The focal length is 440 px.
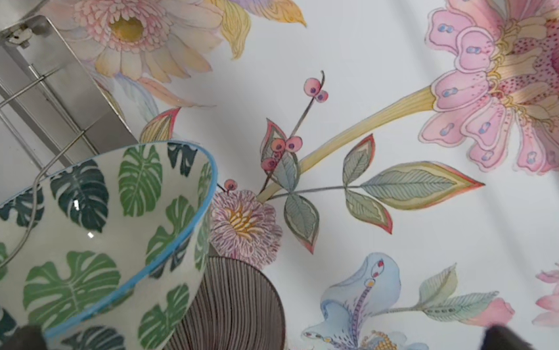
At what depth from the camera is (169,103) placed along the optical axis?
323mm

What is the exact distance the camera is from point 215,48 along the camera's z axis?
296 millimetres

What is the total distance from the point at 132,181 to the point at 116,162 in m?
0.013

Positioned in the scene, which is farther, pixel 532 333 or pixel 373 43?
pixel 532 333

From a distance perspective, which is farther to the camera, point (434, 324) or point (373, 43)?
point (434, 324)

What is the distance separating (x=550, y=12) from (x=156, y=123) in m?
0.273

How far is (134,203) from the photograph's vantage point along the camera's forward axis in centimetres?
23.2

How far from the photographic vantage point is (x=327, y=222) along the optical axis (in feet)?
1.237

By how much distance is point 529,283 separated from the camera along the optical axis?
1.261ft

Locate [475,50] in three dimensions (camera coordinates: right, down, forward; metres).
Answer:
(0.125, -0.076, 0.280)

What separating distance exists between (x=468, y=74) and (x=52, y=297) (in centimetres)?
26.9

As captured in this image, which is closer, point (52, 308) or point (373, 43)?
point (52, 308)

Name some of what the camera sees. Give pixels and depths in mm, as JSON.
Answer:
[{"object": "green leaf bowl", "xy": [68, 262], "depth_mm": 223}]

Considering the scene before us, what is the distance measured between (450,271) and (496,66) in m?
0.173

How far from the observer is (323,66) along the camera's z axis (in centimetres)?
29.8

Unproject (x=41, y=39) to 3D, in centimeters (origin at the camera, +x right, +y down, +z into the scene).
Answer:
(-13.1, -7.0, 22.8)

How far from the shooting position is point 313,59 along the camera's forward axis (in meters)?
0.296

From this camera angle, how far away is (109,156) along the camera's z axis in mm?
231
